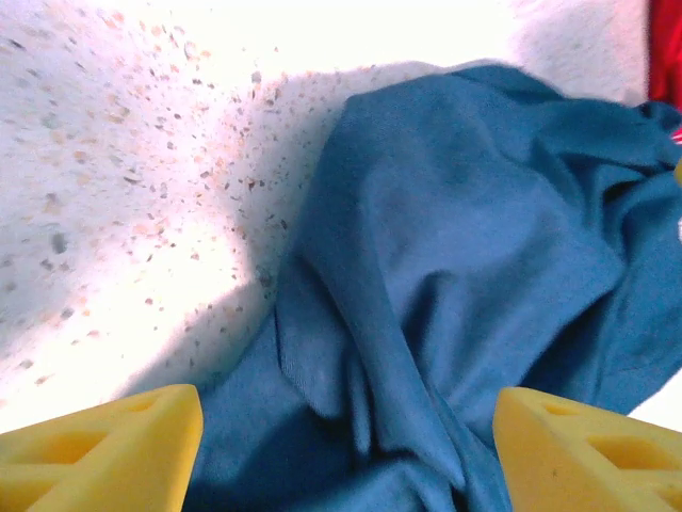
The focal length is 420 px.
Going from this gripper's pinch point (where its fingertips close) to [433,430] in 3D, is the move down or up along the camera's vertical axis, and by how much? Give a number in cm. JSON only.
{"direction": "down", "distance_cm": 2.3}

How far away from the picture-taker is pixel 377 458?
0.448 feet

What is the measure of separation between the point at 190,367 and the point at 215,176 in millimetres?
64

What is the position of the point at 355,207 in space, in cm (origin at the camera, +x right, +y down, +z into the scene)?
(0.4, -1.4, 12.3)

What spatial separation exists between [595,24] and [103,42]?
0.335 meters

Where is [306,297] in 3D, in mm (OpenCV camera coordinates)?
(-11, 13, 134)

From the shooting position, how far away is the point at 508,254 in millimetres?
170

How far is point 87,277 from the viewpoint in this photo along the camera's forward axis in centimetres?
11.8

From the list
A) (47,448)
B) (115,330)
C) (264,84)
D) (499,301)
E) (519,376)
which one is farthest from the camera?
(519,376)

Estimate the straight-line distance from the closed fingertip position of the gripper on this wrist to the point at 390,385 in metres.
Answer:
0.038

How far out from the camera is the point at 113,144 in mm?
122

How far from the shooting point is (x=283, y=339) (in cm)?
13.6

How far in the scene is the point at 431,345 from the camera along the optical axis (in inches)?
6.36

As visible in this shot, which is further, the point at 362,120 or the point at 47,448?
the point at 362,120

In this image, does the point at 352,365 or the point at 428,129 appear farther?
the point at 428,129

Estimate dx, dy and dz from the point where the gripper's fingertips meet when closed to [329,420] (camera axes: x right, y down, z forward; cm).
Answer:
(-0.5, 2.3, 4.9)

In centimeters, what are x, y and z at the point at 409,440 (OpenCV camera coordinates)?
(2.2, 5.9, 13.3)

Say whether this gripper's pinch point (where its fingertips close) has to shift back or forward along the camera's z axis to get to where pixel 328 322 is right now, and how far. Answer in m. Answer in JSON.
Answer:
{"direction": "forward", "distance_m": 0.040}

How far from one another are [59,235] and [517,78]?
8.95 inches

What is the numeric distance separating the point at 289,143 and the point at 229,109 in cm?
2.5

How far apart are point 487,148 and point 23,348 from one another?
0.162 m

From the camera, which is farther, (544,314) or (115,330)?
(544,314)

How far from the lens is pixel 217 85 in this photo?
0.461ft

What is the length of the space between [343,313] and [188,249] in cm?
5.5

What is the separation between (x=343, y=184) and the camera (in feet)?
0.413

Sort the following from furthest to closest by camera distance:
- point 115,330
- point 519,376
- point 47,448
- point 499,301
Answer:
point 519,376
point 499,301
point 115,330
point 47,448

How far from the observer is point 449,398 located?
6.88 inches
